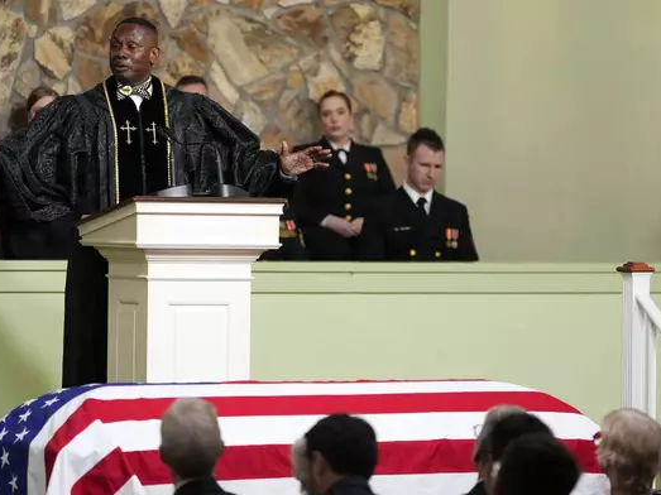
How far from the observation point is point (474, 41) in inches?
820

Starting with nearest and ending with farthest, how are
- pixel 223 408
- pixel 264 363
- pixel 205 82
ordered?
pixel 223 408 < pixel 264 363 < pixel 205 82

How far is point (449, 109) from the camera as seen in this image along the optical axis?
68.6 ft

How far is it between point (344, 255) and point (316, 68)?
11.5 ft

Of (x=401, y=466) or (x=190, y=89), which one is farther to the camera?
(x=190, y=89)

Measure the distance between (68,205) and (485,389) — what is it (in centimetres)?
259

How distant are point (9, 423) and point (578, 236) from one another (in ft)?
33.6

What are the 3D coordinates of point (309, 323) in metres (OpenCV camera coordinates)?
(-0.10, 0.34, 15.38)

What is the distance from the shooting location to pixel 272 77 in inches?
822

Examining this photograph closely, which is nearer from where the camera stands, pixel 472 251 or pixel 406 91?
pixel 472 251

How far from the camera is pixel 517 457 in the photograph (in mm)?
6883

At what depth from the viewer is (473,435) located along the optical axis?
414 inches

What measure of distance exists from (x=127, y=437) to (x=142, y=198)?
1.32m

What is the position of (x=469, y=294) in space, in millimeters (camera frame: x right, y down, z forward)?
(641, 218, 15719)

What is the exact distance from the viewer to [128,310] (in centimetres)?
1167

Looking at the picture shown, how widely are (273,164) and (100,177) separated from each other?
72cm

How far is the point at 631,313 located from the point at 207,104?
6.22 feet

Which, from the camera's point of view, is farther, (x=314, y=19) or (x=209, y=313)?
(x=314, y=19)

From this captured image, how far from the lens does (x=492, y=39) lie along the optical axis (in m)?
20.8

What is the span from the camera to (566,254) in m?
20.5

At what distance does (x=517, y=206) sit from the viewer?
20626 millimetres

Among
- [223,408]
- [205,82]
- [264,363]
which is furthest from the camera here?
[205,82]

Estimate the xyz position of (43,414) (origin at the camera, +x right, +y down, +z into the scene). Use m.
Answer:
(-0.88, 0.51, 10.41)
